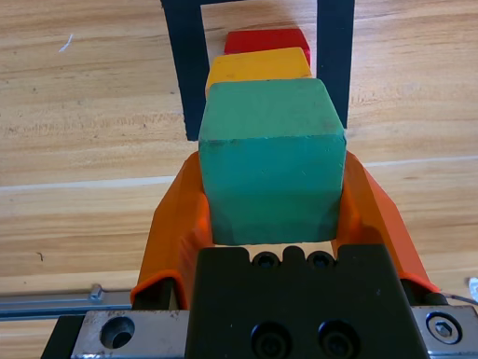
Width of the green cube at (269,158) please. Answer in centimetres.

4.2 centimetres

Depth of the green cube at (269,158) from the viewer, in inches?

4.1 inches

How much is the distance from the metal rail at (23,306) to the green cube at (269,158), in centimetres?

31.2 centimetres

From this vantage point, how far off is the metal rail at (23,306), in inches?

12.1 inches

